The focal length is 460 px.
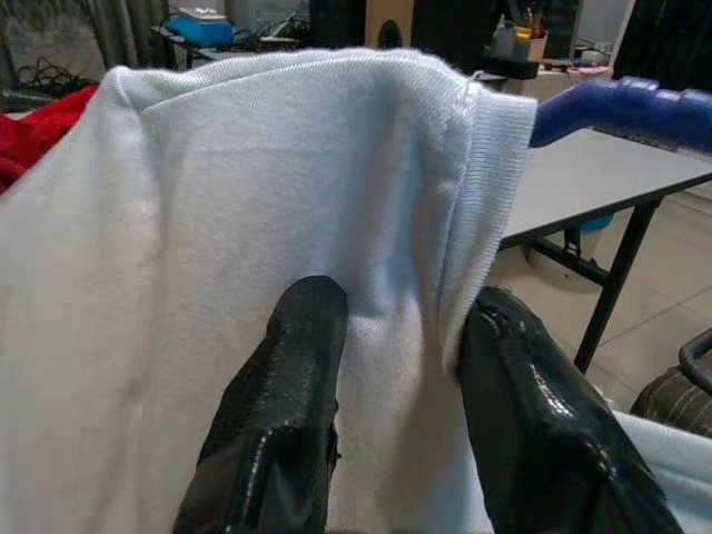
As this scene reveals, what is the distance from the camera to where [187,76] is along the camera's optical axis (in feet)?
0.337

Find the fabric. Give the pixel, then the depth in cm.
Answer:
(277, 189), 9.8 cm

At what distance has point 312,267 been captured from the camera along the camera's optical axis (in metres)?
0.101

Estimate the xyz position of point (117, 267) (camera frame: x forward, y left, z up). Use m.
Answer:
(0.112, 0.060, 0.001)

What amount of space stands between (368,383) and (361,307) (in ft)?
0.055

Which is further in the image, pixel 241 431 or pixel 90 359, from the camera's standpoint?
pixel 90 359

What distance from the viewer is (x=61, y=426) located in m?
0.117

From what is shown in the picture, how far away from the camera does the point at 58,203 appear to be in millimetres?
119

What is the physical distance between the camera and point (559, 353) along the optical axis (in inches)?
2.80

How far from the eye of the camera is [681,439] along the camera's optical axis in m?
0.102

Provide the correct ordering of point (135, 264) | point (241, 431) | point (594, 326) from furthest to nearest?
point (594, 326)
point (135, 264)
point (241, 431)

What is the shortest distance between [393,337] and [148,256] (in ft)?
0.207

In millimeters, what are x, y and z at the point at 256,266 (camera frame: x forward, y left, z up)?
(102, 23, 1)

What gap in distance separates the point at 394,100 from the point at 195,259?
0.186 feet

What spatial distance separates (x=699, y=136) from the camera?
70 millimetres

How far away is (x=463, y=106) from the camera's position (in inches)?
3.12

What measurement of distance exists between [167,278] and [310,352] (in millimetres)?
53

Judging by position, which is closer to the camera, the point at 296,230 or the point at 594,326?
the point at 296,230
